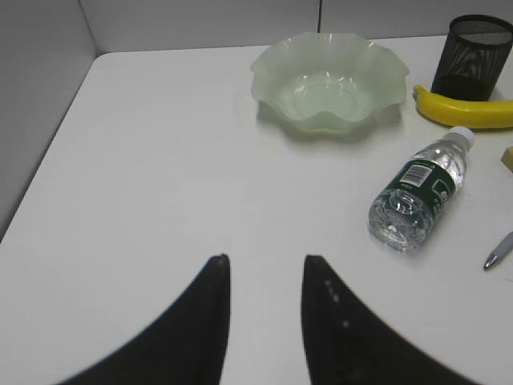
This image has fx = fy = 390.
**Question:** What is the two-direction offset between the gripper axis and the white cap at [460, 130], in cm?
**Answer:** right: 23.5 cm, then down: 3.9 cm

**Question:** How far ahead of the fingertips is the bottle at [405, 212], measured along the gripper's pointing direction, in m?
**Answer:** approx. 0.235 m

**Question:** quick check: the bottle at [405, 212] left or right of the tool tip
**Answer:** right

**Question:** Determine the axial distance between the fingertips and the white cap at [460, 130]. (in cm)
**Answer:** approx. 35.9 cm

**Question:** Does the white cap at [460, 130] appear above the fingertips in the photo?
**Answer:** yes

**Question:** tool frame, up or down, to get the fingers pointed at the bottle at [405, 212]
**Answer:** down

